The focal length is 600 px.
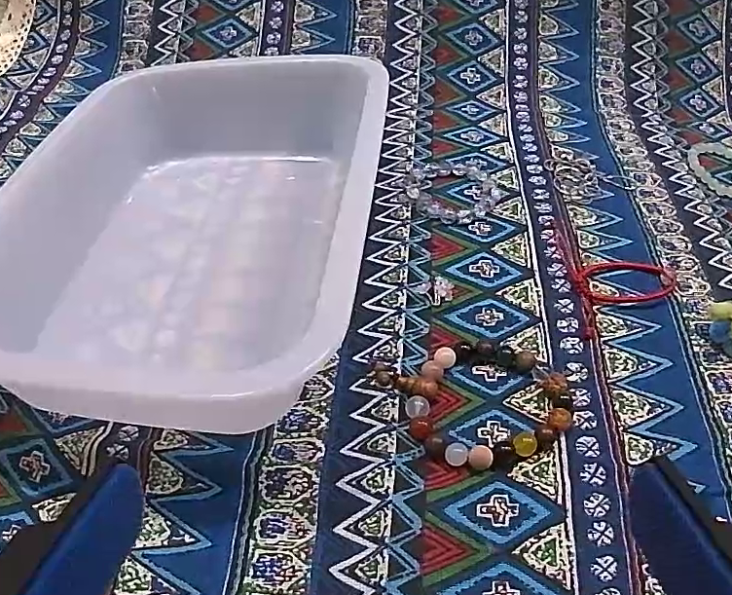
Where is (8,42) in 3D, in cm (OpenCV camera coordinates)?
(-35.0, -24.6, 46.9)

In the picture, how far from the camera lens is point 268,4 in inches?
18.58

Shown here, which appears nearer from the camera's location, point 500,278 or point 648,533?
point 648,533

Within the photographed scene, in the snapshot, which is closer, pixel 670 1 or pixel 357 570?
pixel 357 570

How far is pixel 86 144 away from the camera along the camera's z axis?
0.360 m

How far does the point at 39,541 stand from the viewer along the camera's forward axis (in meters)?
0.077

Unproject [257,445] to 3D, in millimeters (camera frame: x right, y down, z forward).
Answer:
(-48, 65, 256)

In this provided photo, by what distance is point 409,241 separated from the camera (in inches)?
13.80

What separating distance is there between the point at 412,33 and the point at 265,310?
0.950 ft

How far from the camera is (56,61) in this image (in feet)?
1.569

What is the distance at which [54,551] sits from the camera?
0.076 metres

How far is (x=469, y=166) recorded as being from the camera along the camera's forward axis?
40.5 cm

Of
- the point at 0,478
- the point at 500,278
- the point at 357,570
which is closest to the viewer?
the point at 357,570

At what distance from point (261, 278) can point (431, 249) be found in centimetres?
9.9

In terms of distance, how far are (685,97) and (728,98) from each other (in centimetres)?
4.7

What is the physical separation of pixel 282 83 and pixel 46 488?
0.978 feet

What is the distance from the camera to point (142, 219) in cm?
38.2

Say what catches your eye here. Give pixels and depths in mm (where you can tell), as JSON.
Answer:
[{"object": "empty translucent tray", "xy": [160, 242], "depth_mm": 363}, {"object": "mixed-stone bead bracelet", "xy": [471, 404]}]
